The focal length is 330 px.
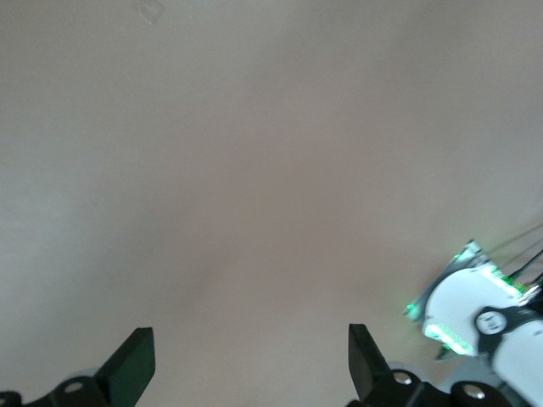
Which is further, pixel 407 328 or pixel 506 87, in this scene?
pixel 407 328

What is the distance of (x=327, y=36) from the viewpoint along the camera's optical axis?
1.380 feet

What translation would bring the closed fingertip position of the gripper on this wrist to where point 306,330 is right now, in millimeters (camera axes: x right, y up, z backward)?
(67, -154, -411)

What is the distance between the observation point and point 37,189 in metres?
0.38

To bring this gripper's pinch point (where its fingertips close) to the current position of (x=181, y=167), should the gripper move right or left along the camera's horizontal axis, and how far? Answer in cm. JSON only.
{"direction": "left", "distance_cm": 10.8}

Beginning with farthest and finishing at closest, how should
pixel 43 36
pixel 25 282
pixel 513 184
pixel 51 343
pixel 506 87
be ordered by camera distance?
pixel 513 184
pixel 506 87
pixel 51 343
pixel 25 282
pixel 43 36

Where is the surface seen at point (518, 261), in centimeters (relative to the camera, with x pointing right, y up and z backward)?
(51.8, -11.5, -68.9)

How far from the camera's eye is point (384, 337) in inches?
25.26

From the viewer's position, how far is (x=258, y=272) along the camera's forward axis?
1.666 feet

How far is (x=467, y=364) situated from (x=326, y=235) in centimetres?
53.8

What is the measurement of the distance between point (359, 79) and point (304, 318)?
0.39 m

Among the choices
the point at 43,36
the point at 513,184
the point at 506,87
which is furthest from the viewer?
the point at 513,184

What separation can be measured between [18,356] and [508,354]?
2.332 feet

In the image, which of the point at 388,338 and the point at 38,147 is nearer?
the point at 38,147

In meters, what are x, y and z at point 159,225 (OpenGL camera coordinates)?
(-0.153, -0.025, -0.439)

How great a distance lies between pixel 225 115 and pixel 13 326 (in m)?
0.39

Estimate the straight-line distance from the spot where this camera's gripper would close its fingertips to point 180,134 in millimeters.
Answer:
306

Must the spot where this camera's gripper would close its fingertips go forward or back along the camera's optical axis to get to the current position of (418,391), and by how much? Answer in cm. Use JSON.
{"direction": "back", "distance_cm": 6.7}

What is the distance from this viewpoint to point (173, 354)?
511mm

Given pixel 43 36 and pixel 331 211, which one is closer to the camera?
pixel 43 36

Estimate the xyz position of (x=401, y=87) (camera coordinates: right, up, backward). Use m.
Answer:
(0.186, 0.174, -0.476)

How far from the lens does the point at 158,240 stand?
17.50 inches

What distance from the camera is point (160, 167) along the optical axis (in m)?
0.41

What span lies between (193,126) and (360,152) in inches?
9.62

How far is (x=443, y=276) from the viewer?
0.64 metres

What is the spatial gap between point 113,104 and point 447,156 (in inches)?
19.76

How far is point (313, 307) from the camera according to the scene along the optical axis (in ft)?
1.84
